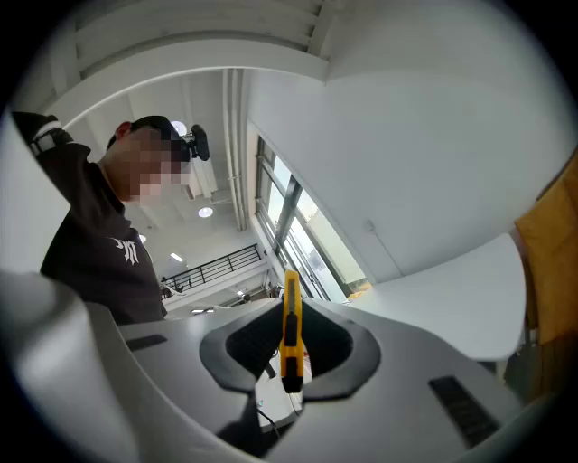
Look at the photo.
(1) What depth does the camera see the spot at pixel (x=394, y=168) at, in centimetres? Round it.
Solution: Roughly 76 centimetres
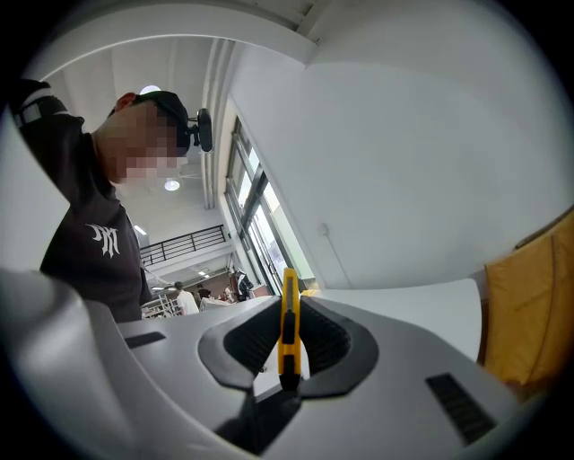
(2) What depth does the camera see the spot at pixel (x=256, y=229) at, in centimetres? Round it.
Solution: Roughly 284 centimetres
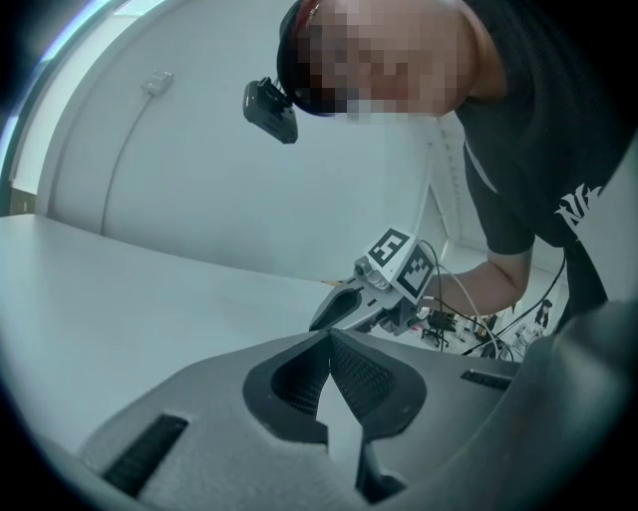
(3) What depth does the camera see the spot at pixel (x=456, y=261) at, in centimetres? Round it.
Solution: Roughly 401 centimetres
